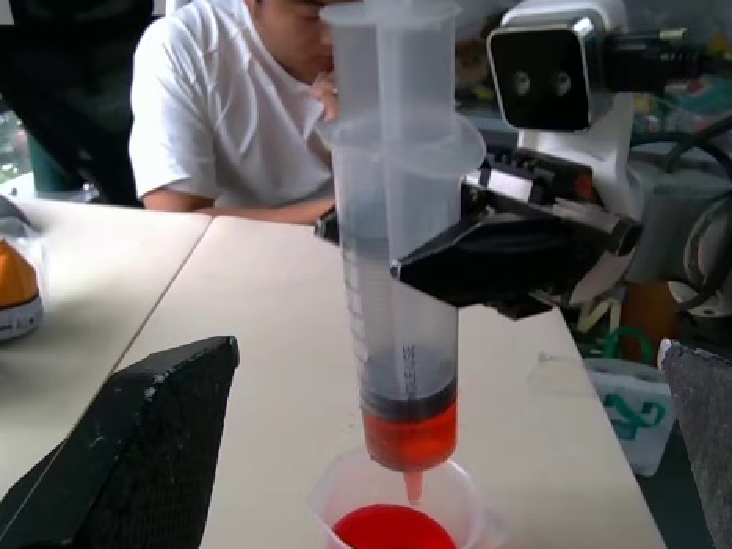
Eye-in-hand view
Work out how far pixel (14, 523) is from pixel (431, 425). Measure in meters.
0.192
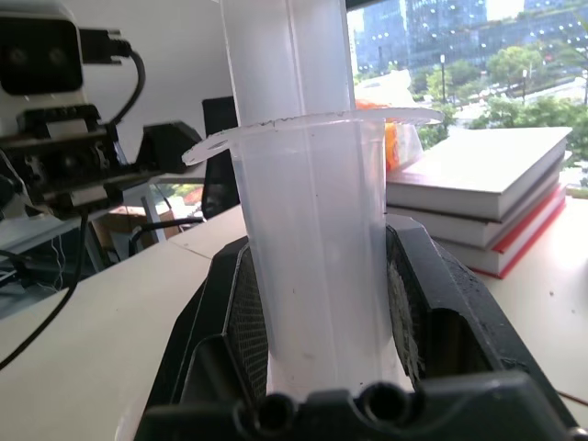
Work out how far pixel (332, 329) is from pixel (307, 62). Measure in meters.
0.062
